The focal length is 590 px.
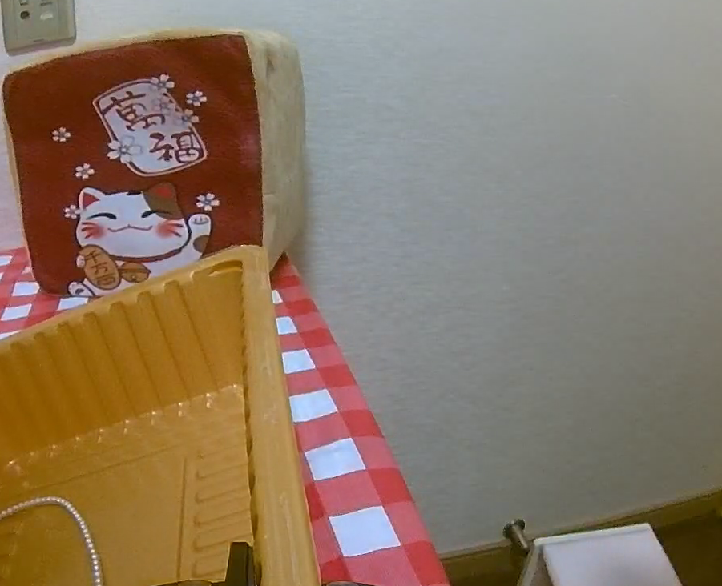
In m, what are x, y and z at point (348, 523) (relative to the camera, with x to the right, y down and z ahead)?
(-0.004, 0.109, 0.273)

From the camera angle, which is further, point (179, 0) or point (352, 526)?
point (179, 0)

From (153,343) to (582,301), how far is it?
2.599 feet

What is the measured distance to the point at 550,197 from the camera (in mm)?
845

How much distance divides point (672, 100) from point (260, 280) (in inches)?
34.06

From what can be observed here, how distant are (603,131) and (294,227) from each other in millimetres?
508

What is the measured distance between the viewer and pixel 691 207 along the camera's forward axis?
3.014ft

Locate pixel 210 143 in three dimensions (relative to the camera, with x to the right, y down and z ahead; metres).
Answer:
(-0.114, -0.122, 0.460)

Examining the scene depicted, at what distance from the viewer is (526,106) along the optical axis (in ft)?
2.575

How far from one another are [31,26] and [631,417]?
3.775 feet

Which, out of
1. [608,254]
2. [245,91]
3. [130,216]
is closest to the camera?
[245,91]

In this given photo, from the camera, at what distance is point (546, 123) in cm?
80.2

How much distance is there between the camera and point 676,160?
0.878m

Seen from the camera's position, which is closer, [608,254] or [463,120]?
[463,120]

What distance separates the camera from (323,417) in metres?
0.354

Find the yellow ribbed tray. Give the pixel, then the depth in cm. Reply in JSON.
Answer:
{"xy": [106, 373], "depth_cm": 28.2}

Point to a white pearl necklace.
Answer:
(71,517)

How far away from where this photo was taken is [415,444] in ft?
3.113

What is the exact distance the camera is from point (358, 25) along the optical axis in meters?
0.689
